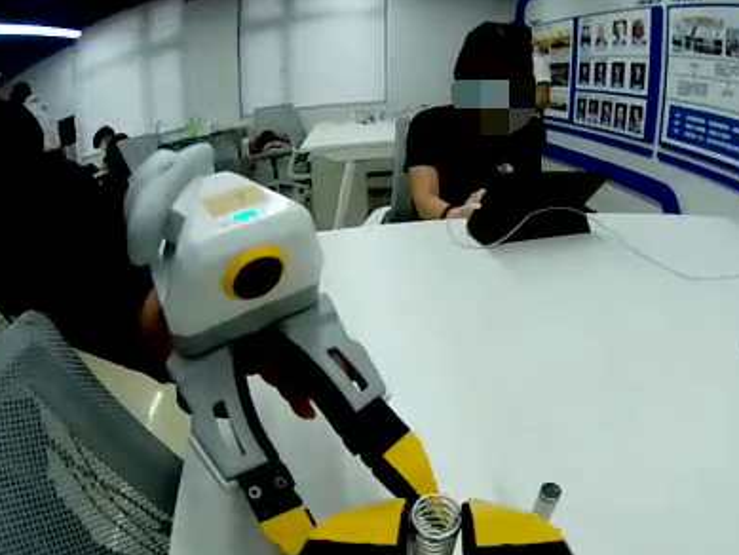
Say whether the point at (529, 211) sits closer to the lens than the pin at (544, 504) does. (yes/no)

no

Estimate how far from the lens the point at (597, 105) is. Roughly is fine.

279 centimetres

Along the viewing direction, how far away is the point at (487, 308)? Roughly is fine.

43 centimetres

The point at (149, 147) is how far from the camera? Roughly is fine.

216 centimetres

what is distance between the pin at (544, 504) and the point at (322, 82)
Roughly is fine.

458 centimetres

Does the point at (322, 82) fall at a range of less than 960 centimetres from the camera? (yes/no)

yes

